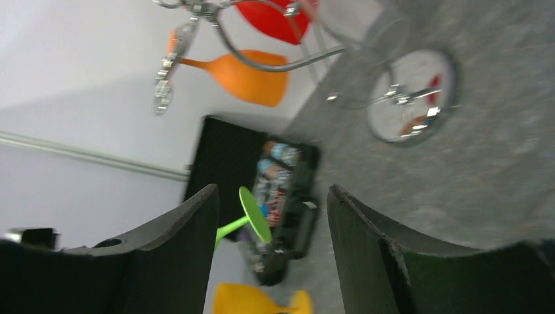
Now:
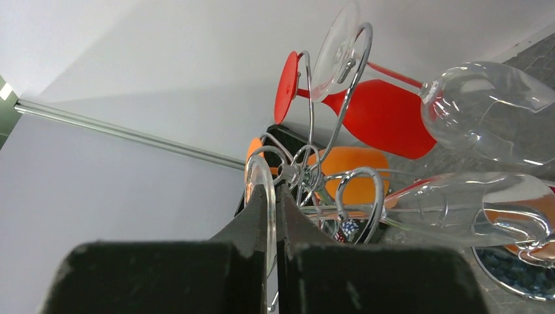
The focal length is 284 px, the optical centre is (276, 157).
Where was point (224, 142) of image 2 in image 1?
[162, 147]
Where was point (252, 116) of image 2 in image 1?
[185, 107]
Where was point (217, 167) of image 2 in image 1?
[157, 179]
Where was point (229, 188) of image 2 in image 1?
[171, 199]
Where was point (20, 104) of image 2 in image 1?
out of view
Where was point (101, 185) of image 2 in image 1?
[21, 200]
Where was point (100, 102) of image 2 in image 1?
[25, 109]
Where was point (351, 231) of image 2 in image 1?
[285, 179]
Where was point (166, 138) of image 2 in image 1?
[101, 151]
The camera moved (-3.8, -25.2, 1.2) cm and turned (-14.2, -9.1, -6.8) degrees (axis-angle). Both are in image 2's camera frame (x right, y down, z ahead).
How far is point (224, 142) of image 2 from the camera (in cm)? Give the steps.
Match in image 1: (162, 147)
Lens distortion: small
Corrected for the turn = (162, 147) rotated by (14.2, 9.1, 6.8) degrees = (214, 66)
Shift in y = 66 - 142 = -76 px
Pixels from centre = 66 - 157 = -91 px
Depth = (focal length * move down - pixels from centre * move ahead) / shift = (284 * (-25.2) - (-91) * 1.2) / (-76) = (-7156.8 - (-109.2)) / (-76) = -7047.6 / (-76) = 92.7 cm
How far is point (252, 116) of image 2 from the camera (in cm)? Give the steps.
Match in image 1: (185, 107)
Lens distortion: small
Corrected for the turn = (185, 107) rotated by (14.2, 9.1, 6.8) degrees = (239, 24)
Shift in y = 24 - 116 = -92 px
Pixels from centre = 24 - 157 = -133 px
Depth = (focal length * move down - pixels from centre * move ahead) / shift = (284 * (-25.2) - (-133) * 1.2) / (-92) = (-7156.8 - (-159.6)) / (-92) = -6997.2 / (-92) = 76.1 cm
